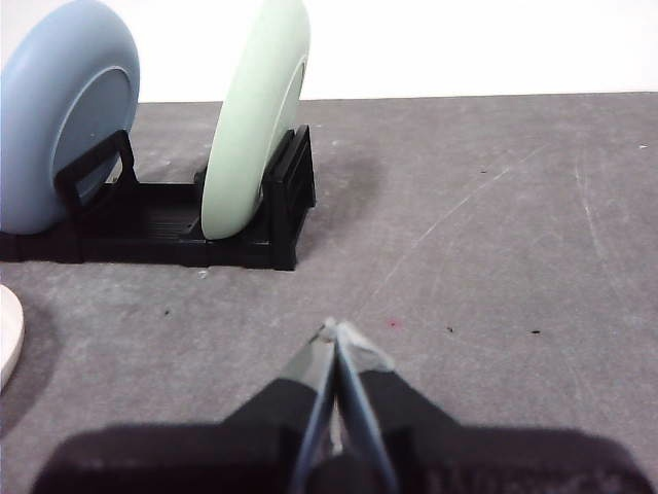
**Question:** Which is farther away in this picture, the spot at pixel (584,20) or the spot at pixel (521,213)?
[A] the spot at pixel (584,20)
[B] the spot at pixel (521,213)
**Answer:** A

**Question:** Find the depth of the spot at pixel (166,386).
[A] 18.3 centimeters
[B] 27.5 centimeters
**Answer:** B

**Question:** Is it the spot at pixel (191,156) or the spot at pixel (611,306) that's closer to the camera?
[A] the spot at pixel (191,156)
[B] the spot at pixel (611,306)
**Answer:** B

**Question:** From the camera's point of view, is the spot at pixel (36,385) or the spot at pixel (499,254) farther away?
[A] the spot at pixel (499,254)
[B] the spot at pixel (36,385)
**Answer:** A

**Question:** What's the distance between the spot at pixel (611,306) and the spot at pixel (521,213)?
[A] 41.3 centimeters
[B] 23.0 centimeters
[C] 12.8 centimeters
[D] 74.1 centimeters
**Answer:** C

